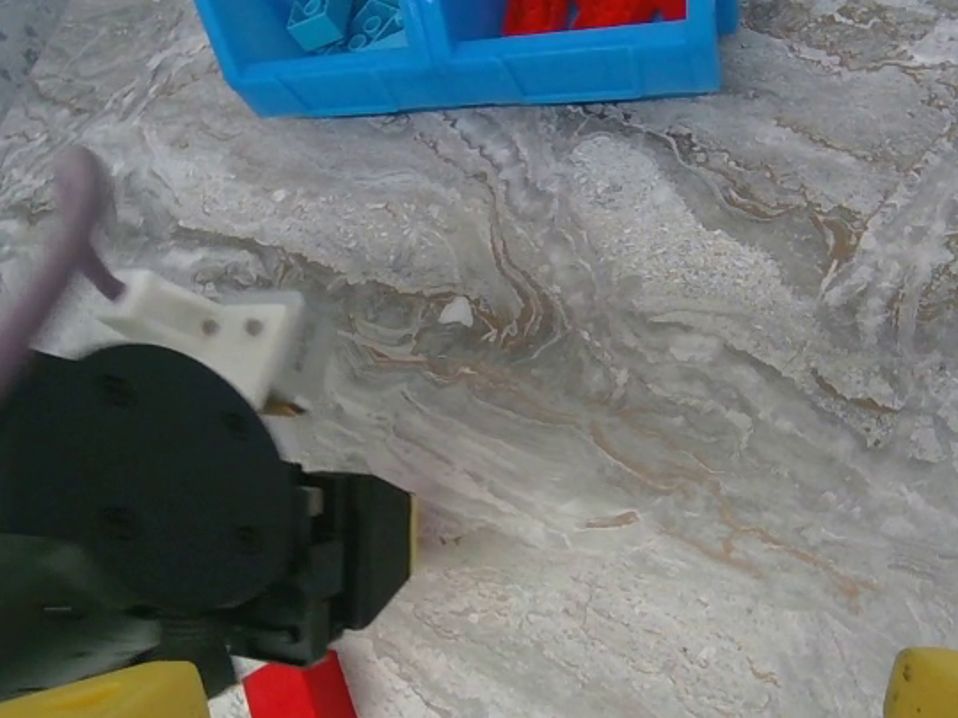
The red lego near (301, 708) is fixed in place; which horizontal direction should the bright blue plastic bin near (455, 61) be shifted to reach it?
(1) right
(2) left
(2)
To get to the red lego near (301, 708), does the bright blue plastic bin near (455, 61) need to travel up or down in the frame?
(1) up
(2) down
(2)
